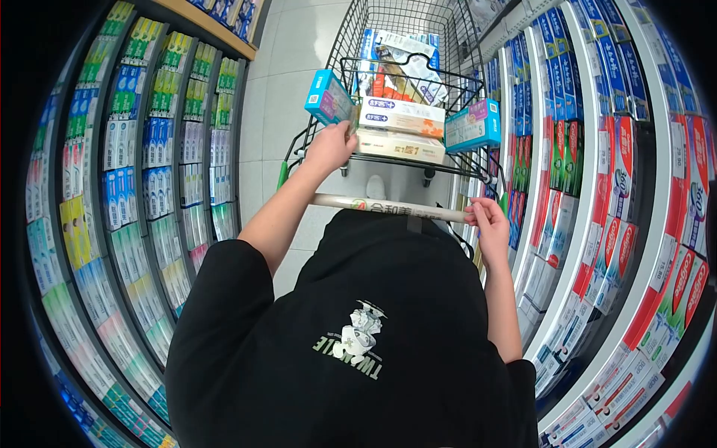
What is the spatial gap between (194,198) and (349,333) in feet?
4.33

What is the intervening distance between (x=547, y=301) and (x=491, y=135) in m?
0.49

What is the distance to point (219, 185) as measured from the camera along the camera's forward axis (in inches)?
46.04

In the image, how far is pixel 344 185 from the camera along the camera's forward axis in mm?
1388

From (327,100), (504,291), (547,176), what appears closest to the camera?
(504,291)

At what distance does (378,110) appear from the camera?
0.57m

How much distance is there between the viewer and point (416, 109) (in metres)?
0.57

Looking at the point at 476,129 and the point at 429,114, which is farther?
the point at 429,114

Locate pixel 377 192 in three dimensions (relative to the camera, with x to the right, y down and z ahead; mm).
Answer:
(12, -233, 1346)

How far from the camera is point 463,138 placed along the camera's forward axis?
56.7 cm

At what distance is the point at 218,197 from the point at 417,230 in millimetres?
1347

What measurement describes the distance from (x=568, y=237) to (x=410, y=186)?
99.5cm

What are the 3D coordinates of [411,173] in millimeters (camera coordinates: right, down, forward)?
(213, -350, 1323)

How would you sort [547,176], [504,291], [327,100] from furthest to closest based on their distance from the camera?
1. [547,176]
2. [327,100]
3. [504,291]

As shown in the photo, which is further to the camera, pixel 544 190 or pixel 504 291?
pixel 544 190

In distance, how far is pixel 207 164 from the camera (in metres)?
1.06

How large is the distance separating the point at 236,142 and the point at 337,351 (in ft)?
5.20

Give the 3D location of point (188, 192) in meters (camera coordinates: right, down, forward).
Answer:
(-1.025, -0.216, 0.930)

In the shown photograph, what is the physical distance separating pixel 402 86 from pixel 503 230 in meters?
0.67

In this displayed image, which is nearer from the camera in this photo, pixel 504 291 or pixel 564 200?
pixel 504 291

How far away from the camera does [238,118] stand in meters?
1.22

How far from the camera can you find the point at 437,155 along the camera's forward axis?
0.54m

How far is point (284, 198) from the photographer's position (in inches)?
14.49
